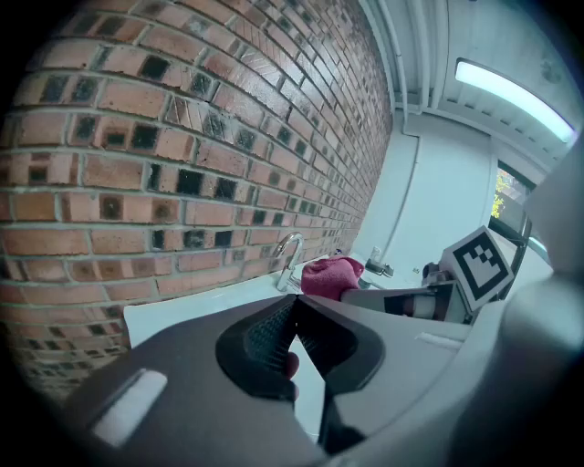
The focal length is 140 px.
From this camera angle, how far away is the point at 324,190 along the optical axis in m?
0.587

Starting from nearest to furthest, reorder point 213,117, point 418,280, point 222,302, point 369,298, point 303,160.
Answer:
point 369,298, point 213,117, point 222,302, point 303,160, point 418,280

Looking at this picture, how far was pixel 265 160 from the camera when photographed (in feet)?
1.045

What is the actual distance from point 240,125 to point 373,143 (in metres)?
1.070

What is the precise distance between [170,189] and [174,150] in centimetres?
7.0

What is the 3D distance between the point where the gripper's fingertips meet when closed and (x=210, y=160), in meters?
0.282

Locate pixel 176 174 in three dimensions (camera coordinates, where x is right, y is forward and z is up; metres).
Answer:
(-0.208, 0.192, 0.102)

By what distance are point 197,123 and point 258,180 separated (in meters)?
0.185

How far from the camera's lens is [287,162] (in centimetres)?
37.5

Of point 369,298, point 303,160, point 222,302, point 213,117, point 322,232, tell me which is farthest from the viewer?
point 322,232

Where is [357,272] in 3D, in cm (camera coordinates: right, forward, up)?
(9.5, 18.9, -6.0)

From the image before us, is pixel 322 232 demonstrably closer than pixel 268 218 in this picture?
No

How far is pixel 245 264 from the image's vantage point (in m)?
0.414

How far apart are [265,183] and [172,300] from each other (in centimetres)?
39.3

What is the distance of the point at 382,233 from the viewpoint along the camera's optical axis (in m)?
1.423

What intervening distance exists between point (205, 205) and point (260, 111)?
9.54 inches

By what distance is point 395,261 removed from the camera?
133.8 centimetres

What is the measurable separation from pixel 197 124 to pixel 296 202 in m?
0.362

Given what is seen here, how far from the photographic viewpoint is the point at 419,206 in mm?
1174

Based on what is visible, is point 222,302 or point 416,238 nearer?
point 222,302

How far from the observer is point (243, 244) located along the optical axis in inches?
14.99

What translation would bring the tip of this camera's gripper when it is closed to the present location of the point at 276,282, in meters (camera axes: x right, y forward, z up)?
(-0.077, 0.421, -0.150)

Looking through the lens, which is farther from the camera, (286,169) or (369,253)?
(369,253)

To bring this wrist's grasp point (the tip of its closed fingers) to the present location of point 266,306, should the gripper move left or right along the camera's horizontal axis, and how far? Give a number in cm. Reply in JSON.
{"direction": "left", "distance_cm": 2.6}

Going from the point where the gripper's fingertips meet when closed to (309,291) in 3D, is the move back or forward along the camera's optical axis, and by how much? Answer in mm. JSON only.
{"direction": "forward", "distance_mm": 73}

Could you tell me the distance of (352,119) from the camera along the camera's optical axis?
528 millimetres

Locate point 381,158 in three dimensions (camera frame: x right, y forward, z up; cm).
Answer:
(93.7, 121.0, 78.2)
